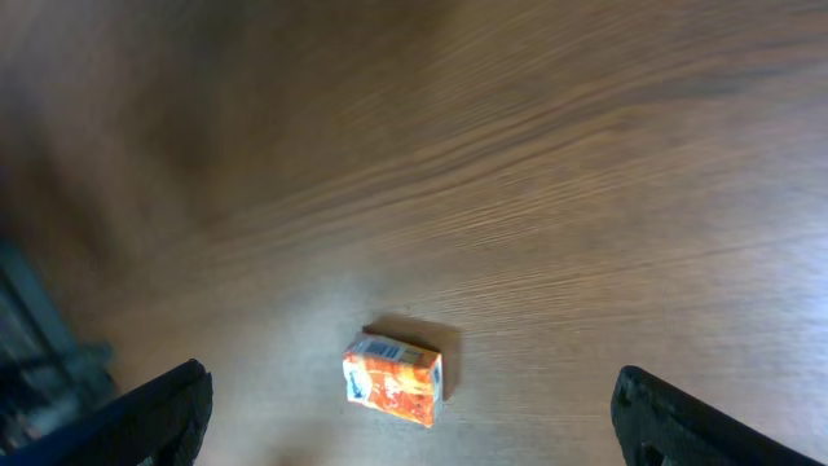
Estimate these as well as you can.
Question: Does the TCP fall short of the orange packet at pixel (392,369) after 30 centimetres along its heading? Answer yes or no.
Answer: no

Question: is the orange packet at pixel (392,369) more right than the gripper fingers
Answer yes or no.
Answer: no

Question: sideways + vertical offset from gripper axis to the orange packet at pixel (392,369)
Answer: left by 1.4 centimetres; down by 14.3 centimetres

